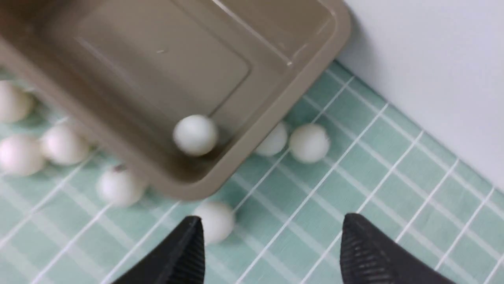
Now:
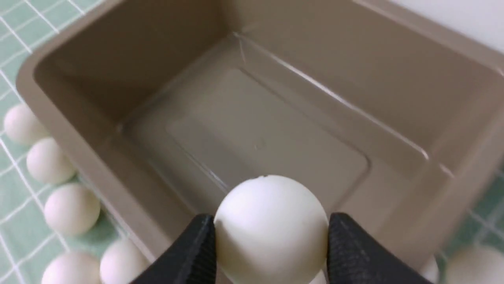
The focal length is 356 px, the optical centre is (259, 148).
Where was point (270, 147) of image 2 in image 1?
[173, 50]
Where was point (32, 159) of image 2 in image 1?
out of view
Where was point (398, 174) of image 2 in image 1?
[269, 76]
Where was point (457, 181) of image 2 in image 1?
[289, 87]
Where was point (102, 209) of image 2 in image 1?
[30, 101]
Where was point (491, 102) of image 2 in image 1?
[324, 30]
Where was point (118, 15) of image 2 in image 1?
out of view
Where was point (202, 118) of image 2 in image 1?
[110, 20]
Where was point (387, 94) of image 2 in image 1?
[264, 12]
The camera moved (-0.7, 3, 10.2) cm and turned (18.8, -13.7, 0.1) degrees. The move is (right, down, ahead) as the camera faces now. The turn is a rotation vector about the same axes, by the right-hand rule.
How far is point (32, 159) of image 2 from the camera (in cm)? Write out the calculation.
Match in image 1: out of view, so can't triangulate
Estimated depth ≈ 31.5 cm
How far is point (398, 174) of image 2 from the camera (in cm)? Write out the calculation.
Match in image 1: (269, 76)
Lens distortion: small
With the camera's turn undone = (269, 76) rotated by (-18.8, 13.7, -0.1) degrees = (357, 194)
Parallax in x = 357 − 398 = -41 px
Pixels from centre = 357 − 259 = 98 px
Depth = (focal length × move right − pixels from centre × move ahead) / parallax = (356 × (-0.7) − 98 × 10.2) / (-41) = (-249.2 − 999.6) / (-41) = -1248.8 / (-41) = 30.5 cm
